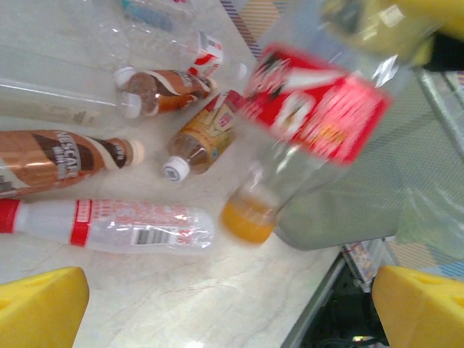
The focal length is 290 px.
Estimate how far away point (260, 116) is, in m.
0.122
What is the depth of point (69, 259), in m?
0.279
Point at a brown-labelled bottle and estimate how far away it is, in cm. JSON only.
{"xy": [154, 92], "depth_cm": 35.7}
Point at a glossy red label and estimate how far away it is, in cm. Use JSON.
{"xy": [313, 104], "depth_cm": 10.8}
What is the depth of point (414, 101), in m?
0.284
